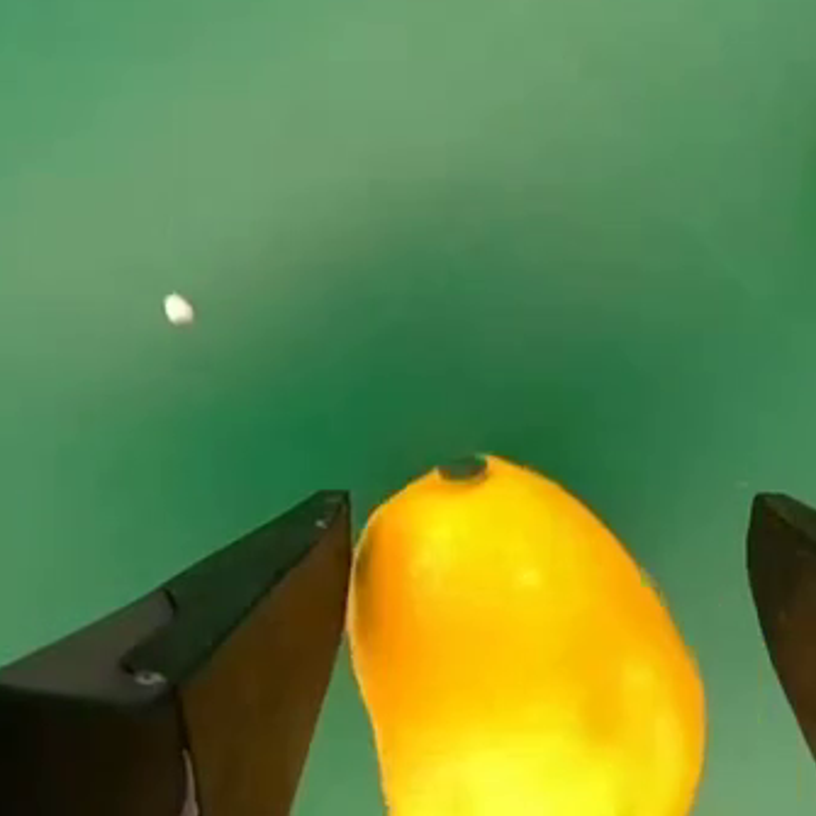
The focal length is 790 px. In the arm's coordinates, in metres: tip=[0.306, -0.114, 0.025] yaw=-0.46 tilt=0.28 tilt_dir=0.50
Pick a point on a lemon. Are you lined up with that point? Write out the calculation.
Lemon: pixel (517, 639)
Going straight down, the gripper lands at: (525, 529)
Gap right in the picture ≈ -0.003 m
Gap up in the picture ≈ -0.012 m
Picture right, in the arm's axes = (cos(yaw), sin(yaw)) = (cos(-0.46), sin(-0.46)) = (0.896, -0.444)
Picture up, in the arm's axes = (-sin(yaw), cos(yaw)) = (0.444, 0.896)
Move = gap right × picture right + gap up × picture up = -0.003 × (0.896, -0.444) + (-0.012) × (0.444, 0.896) = (-0.008, -0.009) m
New position = tip + move = (0.306, -0.114) + (-0.008, -0.009) = (0.298, -0.123) m
Distance to move = √((-0.008)² + (-0.009)²) = 0.012 m
Lined up (within 0.02 m)? 0.012 < 0.02, so yes
